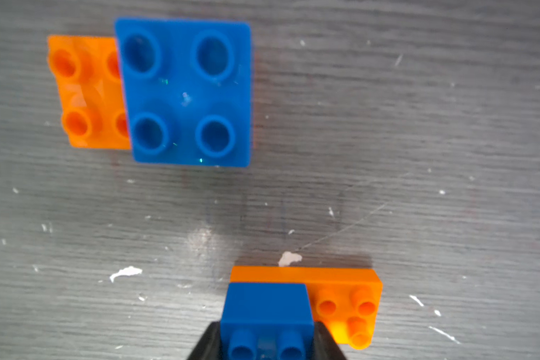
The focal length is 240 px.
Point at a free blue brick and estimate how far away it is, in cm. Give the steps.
Location: (268, 322)
Edge pixels: (221, 340), (312, 340)
Apparent size = 312 − 221 = 91 px
Physical size ≈ 3.2 cm
Depth = focal length × physical size / apparent size = 240 × 3.2 / 91 = 8.4 cm
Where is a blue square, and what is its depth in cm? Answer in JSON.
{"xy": [183, 60], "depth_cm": 5.5}
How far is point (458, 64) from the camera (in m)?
0.080
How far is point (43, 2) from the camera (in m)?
0.076
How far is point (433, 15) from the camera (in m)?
0.076
